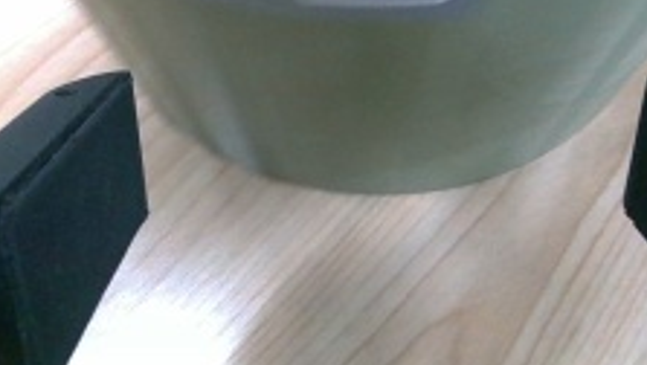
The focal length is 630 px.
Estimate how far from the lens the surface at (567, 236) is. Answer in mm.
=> 148 millimeters or so.
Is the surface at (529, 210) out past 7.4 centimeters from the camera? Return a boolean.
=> true
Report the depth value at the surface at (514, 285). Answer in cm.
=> Around 14.4 centimeters.
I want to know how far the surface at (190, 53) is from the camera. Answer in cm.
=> Roughly 11.6 centimeters.
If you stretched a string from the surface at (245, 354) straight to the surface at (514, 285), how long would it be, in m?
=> 0.062 meters
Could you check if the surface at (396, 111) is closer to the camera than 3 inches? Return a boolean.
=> false
